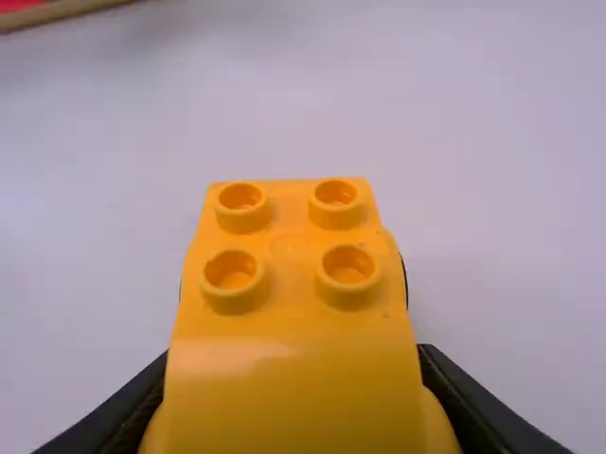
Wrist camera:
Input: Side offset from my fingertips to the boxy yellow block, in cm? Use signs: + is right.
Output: -0.2
